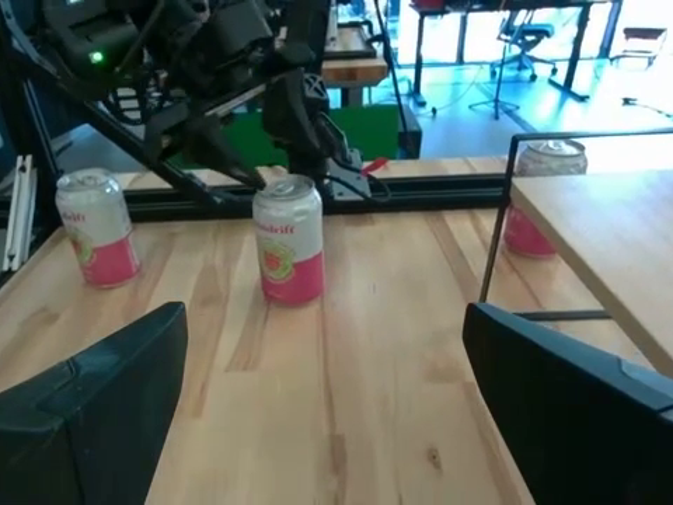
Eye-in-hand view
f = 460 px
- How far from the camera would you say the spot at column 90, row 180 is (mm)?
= 445
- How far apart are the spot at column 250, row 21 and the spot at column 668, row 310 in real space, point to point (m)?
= 0.329
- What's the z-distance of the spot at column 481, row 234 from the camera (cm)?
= 58.1
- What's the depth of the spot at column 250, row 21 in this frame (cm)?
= 35.0
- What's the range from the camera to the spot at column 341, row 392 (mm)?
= 373
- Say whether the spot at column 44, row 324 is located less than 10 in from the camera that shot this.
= nope
